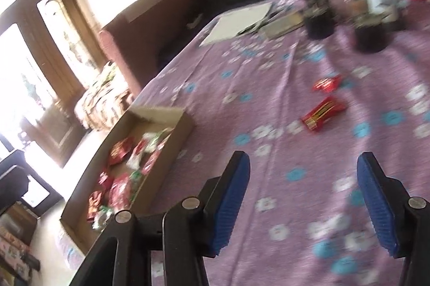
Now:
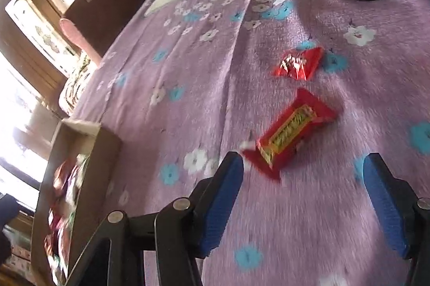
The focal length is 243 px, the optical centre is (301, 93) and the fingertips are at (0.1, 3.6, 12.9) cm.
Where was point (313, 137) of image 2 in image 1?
[335, 116]
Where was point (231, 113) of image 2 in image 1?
[288, 107]
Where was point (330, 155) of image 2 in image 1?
[343, 124]
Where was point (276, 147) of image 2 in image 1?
[316, 118]
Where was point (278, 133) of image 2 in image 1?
[317, 112]
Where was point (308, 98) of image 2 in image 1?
[332, 98]
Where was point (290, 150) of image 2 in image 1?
[322, 120]
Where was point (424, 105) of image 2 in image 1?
[392, 104]
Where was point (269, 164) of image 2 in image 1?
[312, 125]
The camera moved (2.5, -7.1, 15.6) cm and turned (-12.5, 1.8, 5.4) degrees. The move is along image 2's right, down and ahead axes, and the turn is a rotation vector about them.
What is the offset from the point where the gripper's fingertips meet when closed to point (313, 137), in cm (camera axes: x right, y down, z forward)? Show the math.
Match in image 1: (335, 116)
Lens distortion: small
Corrected for the turn = (335, 116) rotated by (12.5, -1.8, -5.4) degrees = (327, 60)
Parallax in y = 60 - 137 = -77 px
Pixels from centre = 60 - 93 = -33 px
Depth = (focal length × move down - pixels from centre × move ahead) / parallax = (243 × (-7.1) - (-33) × 15.6) / (-77) = (-1725.3 - (-514.8)) / (-77) = -1210.5 / (-77) = 15.7 cm
Right of the camera = (x - centre x) × depth / focal length = (313 - 301) × 15.7 / 243 = 0.8 cm
Down from the camera = (y - centre y) × depth / focal length = (137 - 93) × 15.7 / 243 = 2.8 cm
Offset = (right, down, depth) - fingertips = (0.8, 2.8, 15.7) - (0.1, 3.6, 12.9) = (0.7, -0.8, 2.8) cm
Between the fingers? no
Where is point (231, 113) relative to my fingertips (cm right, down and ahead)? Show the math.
Match in image 1: (288, 107)
Lens distortion: small
Corrected for the turn = (288, 107) rotated by (12.5, -1.8, -5.4) degrees = (279, 55)
Parallax in y = 55 - 113 = -58 px
Pixels from centre = 55 - 93 = -38 px
Depth = (focal length × move down - pixels from centre × move ahead) / parallax = (243 × (-7.1) - (-38) × 15.6) / (-58) = (-1725.3 - (-592.8)) / (-58) = -1132.5 / (-58) = 19.5 cm
Right of the camera = (x - centre x) × depth / focal length = (231 - 301) × 19.5 / 243 = -5.6 cm
Down from the camera = (y - centre y) × depth / focal length = (113 - 93) × 19.5 / 243 = 1.6 cm
Offset = (right, down, depth) - fingertips = (-5.6, 1.6, 19.5) - (0.1, 3.6, 12.9) = (-5.7, -2.0, 6.6) cm
Between the fingers? no
